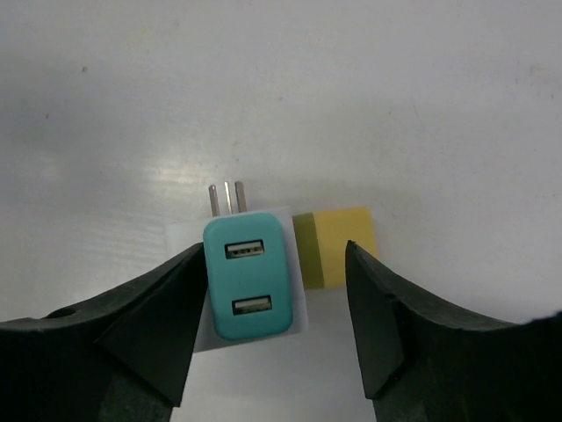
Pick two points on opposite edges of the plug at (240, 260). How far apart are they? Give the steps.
True span ≈ 2.6 cm
Opposite edges: (206, 264), (286, 255)
Apparent span = √((286 - 206)² + (264 - 255)²) = 81 px
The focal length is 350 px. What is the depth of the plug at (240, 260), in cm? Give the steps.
Depth = focal length · true span / apparent span = 350 · 2.6 / 81 = 11.2 cm
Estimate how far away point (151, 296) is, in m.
0.09
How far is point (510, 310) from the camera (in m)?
0.22
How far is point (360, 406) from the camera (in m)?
0.21
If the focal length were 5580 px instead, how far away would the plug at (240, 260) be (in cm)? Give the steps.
Depth = focal length · true span / apparent span = 5580 · 2.6 / 81 = 179.1 cm
